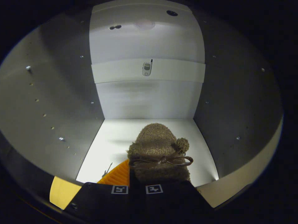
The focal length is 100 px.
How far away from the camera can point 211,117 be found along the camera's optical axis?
0.26m

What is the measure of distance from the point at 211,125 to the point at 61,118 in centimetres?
36.7

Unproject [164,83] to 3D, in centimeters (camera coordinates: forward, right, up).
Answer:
(29.2, 4.6, 9.7)

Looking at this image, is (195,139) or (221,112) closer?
(221,112)

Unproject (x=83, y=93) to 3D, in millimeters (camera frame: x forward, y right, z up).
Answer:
(217, -167, 58)

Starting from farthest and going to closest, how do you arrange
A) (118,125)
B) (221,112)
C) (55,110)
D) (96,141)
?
1. (118,125)
2. (96,141)
3. (221,112)
4. (55,110)

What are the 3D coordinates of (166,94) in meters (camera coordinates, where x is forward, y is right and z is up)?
(0.313, 0.055, 0.063)

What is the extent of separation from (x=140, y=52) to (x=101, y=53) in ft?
0.37

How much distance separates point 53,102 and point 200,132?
40.4 centimetres

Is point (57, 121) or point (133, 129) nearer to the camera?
point (57, 121)

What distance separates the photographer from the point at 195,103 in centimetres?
33.5

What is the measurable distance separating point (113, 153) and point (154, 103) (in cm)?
21.2

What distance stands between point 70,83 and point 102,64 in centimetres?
12.3

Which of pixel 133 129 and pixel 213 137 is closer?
pixel 213 137

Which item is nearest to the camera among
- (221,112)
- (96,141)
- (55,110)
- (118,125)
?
(55,110)

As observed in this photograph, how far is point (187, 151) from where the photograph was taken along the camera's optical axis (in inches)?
9.58

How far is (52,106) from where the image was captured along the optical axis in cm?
11.4

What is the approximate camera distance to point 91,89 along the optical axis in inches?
10.18

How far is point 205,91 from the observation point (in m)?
0.28

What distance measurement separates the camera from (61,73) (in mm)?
128

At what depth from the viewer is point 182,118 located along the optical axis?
1.217ft

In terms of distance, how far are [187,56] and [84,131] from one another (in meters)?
0.37

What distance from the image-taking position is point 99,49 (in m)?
0.21
